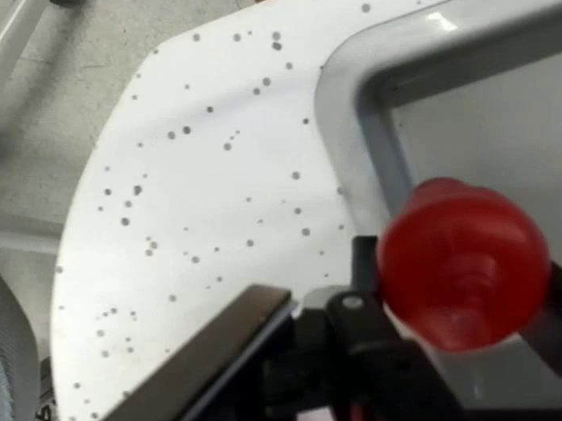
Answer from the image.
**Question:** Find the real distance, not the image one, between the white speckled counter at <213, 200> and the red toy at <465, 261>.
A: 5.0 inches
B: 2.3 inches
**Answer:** A

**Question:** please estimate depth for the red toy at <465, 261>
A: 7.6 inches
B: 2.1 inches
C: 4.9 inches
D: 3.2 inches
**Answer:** C

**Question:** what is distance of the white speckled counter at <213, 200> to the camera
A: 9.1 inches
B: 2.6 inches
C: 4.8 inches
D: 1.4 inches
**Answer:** A

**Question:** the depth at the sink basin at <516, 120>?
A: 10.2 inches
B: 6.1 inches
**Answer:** A

